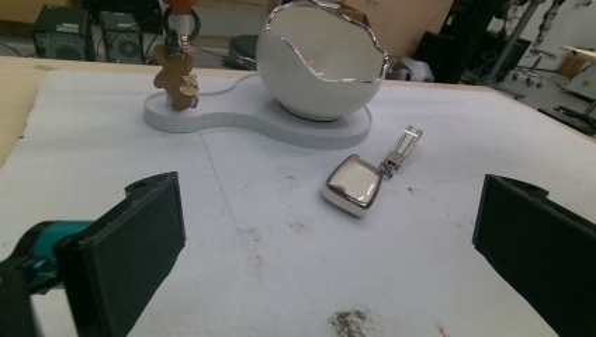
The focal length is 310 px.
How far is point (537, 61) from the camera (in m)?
3.571
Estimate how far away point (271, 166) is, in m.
0.269
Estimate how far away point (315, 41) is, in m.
0.352
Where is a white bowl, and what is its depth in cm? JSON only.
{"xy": [321, 56], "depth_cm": 36.5}
